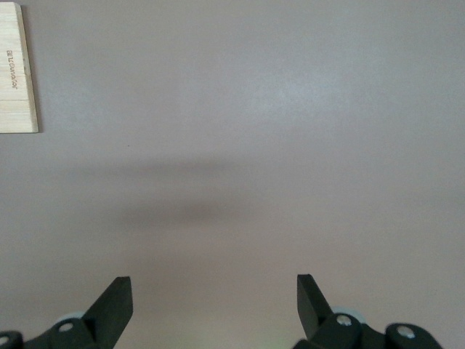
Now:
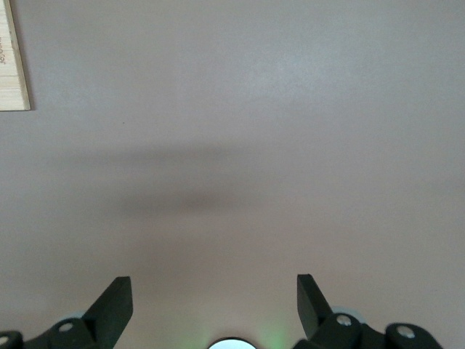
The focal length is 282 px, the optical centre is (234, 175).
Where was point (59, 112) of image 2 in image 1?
[66, 134]
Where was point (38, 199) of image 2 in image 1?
[41, 219]
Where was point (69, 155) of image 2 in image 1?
[74, 177]
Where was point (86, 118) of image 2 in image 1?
[92, 140]
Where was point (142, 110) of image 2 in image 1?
[147, 134]
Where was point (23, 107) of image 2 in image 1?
[31, 129]
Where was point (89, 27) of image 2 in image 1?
[99, 55]
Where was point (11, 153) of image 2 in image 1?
[17, 174]
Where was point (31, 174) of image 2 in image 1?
[36, 194]
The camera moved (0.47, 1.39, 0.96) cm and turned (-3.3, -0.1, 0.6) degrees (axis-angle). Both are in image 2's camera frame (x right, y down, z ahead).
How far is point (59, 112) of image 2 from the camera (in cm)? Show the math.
Match in image 1: (66, 134)
Lens distortion: small
Corrected for the turn = (66, 134) rotated by (3.3, 0.1, -0.6) degrees = (64, 119)
Disparity in y = 119 − 112 = 7 px, too small to triangulate
Depth ≈ 55.7 cm
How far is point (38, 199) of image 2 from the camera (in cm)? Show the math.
Match in image 1: (41, 219)
Lens distortion: small
Corrected for the turn = (41, 219) rotated by (3.3, 0.1, -0.6) degrees = (44, 204)
Disparity in x = 44 − 38 = 6 px, too small to triangulate
Depth ≈ 60.3 cm
